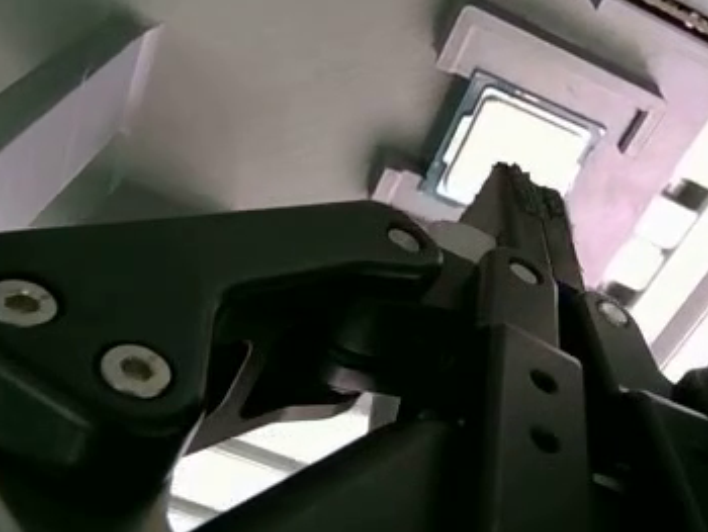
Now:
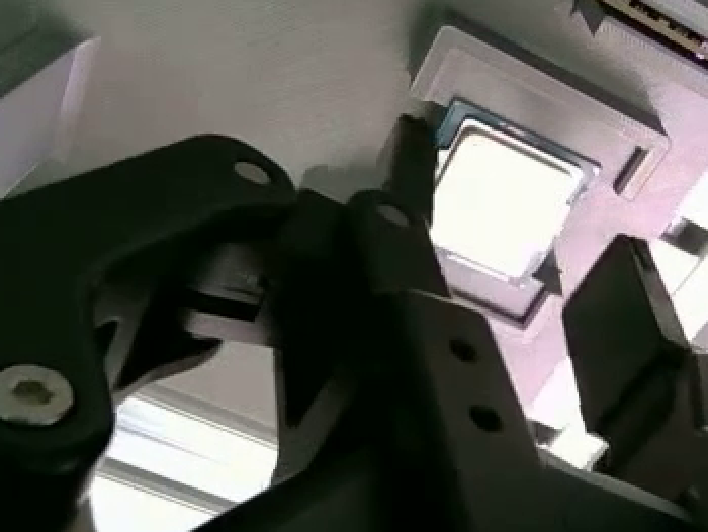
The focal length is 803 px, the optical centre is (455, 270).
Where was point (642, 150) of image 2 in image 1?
[642, 113]
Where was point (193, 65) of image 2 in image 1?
[245, 48]
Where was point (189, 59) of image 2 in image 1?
[241, 43]
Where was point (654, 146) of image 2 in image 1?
[653, 109]
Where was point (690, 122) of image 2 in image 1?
[684, 86]
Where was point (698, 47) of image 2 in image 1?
[688, 17]
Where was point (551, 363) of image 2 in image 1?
hidden
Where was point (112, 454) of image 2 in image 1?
hidden
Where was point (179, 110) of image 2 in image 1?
[232, 88]
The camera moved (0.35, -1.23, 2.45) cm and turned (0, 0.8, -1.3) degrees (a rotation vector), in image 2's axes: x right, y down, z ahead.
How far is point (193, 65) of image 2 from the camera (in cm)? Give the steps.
Match in image 1: (245, 48)
Lens distortion: small
With the camera's turn undone = (245, 48) rotated by (0, -0.8, 1.3) degrees = (238, 42)
Parallax in x = 238 - 193 = 45 px
Pixels from centre = 238 - 455 = -217 px
Depth = (focal length * move right - pixels from centre * move ahead) / parallax = (803 * 0.35 - (-217) * 2.45) / 45 = (281.05 - (-531.65)) / 45 = 812.7 / 45 = 18.1 cm
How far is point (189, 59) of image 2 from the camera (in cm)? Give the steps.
Match in image 1: (241, 43)
Lens distortion: small
With the camera's turn undone = (241, 43) rotated by (0, -0.8, 1.3) degrees = (234, 37)
Parallax in x = 234 - 189 = 45 px
Pixels from centre = 234 - 455 = -221 px
Depth = (focal length * move right - pixels from centre * move ahead) / parallax = (803 * 0.35 - (-221) * 2.45) / 45 = (281.05 - (-541.45)) / 45 = 822.5 / 45 = 18.3 cm
